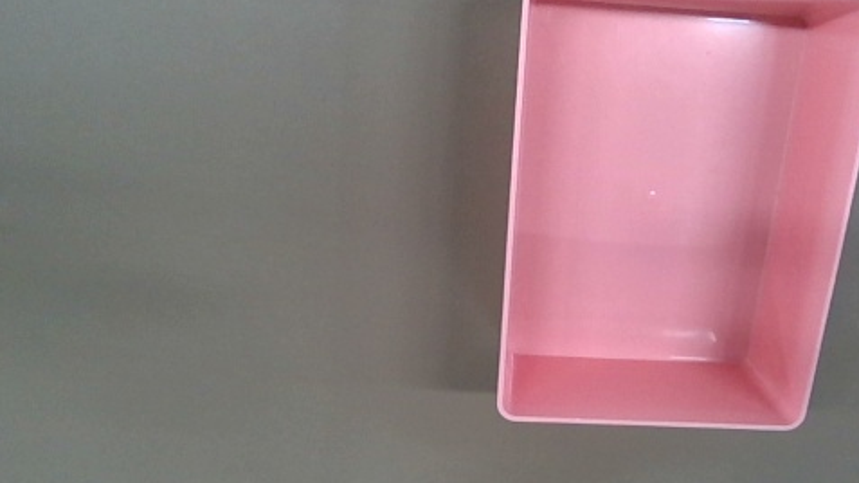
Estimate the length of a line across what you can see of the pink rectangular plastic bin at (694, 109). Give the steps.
Physical size ≈ 25.3 cm
Opposite edges: (511, 192), (847, 217)
Apparent size = √((847 − 511)² + (217 − 192)²) = 337 px
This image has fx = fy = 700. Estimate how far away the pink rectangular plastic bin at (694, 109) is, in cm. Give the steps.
Distance = focal length × physical size / apparent size = 700 × 25.3 / 337 = 52.6 cm
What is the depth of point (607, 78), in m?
0.551
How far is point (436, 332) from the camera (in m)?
0.614
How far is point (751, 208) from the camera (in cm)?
58.7
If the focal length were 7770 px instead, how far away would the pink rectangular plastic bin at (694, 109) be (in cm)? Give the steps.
Distance = focal length × physical size / apparent size = 7770 × 25.3 / 337 = 583.3 cm
